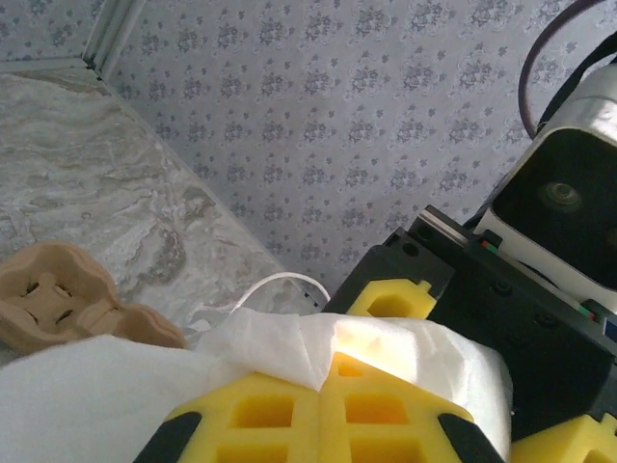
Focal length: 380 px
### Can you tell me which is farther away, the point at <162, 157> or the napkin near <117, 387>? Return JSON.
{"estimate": "point at <162, 157>"}

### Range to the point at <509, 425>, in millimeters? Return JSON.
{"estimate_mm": 119}

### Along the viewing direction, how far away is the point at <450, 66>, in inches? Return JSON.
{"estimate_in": 23.3}

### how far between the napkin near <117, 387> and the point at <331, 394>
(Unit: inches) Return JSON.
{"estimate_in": 2.5}

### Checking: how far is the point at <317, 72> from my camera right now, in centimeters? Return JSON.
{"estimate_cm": 66.1}

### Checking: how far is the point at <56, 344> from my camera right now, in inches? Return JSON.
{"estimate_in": 14.7}

